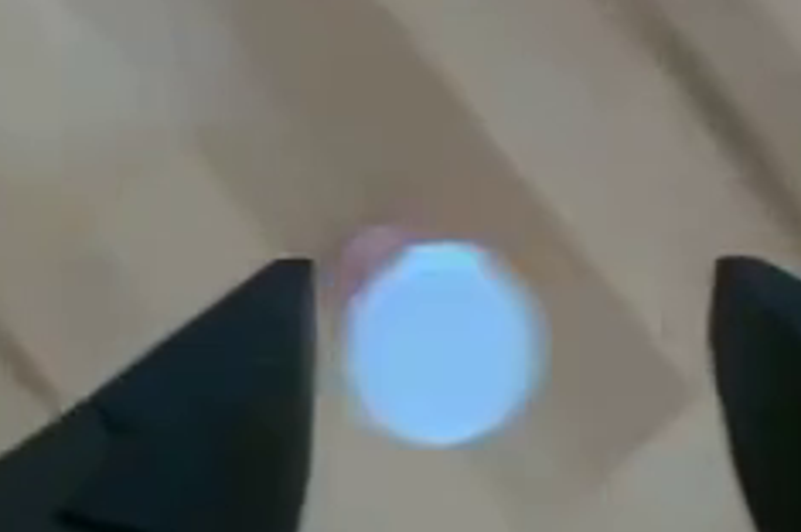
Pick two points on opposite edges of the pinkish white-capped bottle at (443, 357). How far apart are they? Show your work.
Actual span ≈ 2.9 cm
Edge pixels: (437, 240), (449, 444)
Span in pixels = √((449 − 437)² + (444 − 240)²) = 204 px
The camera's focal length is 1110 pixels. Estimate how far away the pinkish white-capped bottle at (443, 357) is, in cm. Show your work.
Depth = focal length × actual span ÷ span in pixels = 1110 × 2.9 ÷ 204 = 15.8 cm
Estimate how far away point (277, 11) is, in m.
0.209
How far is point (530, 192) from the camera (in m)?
0.219
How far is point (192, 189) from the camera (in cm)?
20.9
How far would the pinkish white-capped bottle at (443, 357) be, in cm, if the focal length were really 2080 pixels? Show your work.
Depth = focal length × actual span ÷ span in pixels = 2080 × 2.9 ÷ 204 = 29.6 cm
